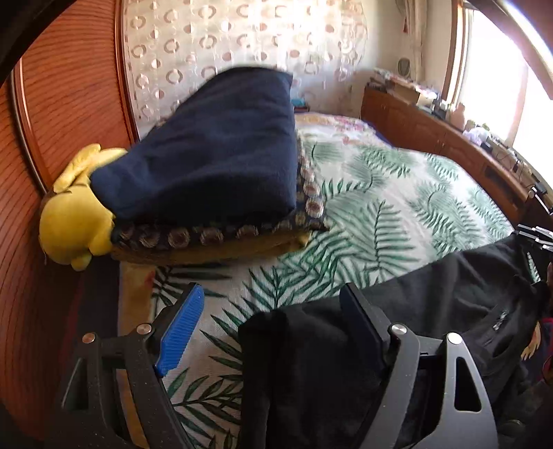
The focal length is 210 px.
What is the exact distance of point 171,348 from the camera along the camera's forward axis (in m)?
0.07

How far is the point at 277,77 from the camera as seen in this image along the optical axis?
9.35 inches

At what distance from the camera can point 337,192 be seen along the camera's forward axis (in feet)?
0.85

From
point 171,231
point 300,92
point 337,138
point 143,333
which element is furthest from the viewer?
point 300,92

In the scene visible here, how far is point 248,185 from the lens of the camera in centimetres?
12.5

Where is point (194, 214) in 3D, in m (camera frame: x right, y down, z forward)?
(-0.049, -0.011, 0.130)

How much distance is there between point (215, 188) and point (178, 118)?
0.459 feet

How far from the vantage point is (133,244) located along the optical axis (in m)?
0.13

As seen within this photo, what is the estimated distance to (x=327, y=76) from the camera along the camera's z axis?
158.1 centimetres

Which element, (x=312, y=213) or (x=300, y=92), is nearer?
(x=312, y=213)

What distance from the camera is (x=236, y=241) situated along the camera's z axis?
0.14m

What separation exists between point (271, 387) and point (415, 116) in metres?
1.92

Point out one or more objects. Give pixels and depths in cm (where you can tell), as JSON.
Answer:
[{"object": "stacked bedding", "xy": [207, 145], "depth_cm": 16.1}, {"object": "wood panels", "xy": [69, 104]}]

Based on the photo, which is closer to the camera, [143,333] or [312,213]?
[143,333]

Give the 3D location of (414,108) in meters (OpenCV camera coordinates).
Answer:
(1.154, -0.998, 1.217)

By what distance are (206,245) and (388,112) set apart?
2.10 m

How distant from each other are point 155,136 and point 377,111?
85.57 inches

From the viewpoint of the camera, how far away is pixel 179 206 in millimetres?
126
